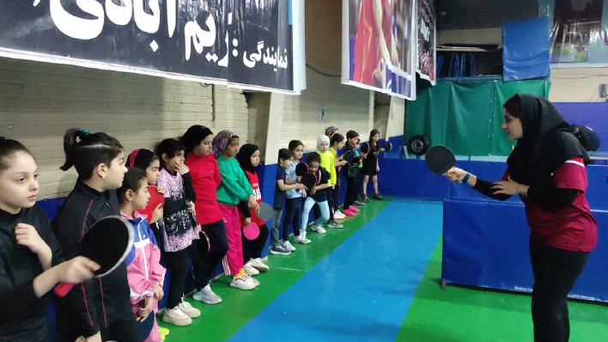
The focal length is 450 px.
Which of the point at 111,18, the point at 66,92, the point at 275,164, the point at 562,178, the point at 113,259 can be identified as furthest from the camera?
the point at 275,164

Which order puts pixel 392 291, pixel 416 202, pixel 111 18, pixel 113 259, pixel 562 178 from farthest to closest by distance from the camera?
1. pixel 416 202
2. pixel 392 291
3. pixel 562 178
4. pixel 111 18
5. pixel 113 259

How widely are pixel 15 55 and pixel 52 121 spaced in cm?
140

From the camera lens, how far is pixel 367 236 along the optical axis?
22.3 ft

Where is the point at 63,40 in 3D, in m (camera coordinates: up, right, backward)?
(0.58, -1.07, -2.00)

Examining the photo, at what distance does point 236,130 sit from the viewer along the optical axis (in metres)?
5.30

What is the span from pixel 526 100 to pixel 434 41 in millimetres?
10714

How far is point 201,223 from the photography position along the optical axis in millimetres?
4228

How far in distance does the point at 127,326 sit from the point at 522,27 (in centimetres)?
1371

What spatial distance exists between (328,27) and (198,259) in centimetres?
518

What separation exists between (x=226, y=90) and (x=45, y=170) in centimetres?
236

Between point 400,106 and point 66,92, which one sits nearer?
point 66,92

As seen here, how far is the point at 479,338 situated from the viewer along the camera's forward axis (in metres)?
3.68

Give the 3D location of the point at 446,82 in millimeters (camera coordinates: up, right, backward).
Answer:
(2594, 4188, -13506)

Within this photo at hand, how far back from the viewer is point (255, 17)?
365 centimetres

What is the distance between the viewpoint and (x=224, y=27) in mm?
3226

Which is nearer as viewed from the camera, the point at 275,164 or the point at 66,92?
the point at 66,92

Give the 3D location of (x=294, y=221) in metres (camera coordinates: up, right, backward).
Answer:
(-0.71, -0.13, -6.40)

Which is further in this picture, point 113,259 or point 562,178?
point 562,178

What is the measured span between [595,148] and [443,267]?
13.3ft

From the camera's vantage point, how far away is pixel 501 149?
1325cm

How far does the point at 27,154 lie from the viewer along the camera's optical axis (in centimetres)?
176

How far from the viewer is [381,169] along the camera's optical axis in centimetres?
1022
